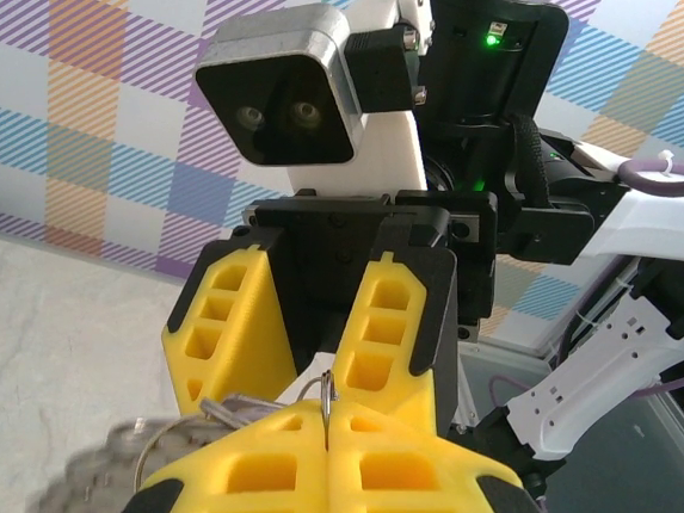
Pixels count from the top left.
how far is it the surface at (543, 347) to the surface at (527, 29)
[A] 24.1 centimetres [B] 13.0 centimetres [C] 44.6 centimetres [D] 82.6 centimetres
D

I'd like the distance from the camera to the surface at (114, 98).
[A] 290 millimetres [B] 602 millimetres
B

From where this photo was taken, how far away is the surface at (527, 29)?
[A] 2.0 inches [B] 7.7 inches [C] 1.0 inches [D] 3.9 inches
B

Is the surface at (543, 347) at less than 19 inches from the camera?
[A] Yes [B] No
B

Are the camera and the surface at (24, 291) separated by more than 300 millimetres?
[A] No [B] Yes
B

